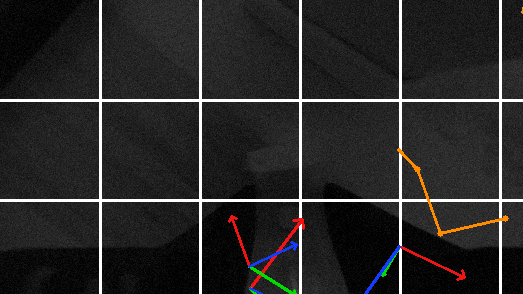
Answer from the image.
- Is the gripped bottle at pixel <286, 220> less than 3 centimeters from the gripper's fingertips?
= Yes
